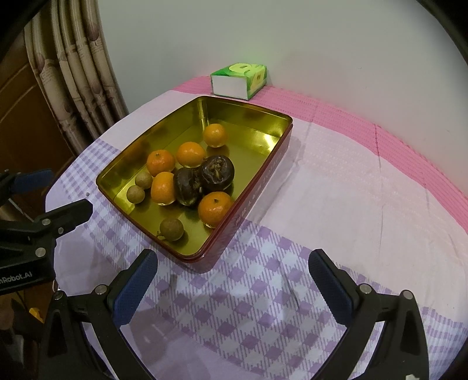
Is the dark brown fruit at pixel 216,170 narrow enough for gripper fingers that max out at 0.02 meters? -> No
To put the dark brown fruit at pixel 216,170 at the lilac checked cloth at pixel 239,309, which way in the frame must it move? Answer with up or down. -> Down
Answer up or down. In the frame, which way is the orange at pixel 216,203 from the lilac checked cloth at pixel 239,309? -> Up
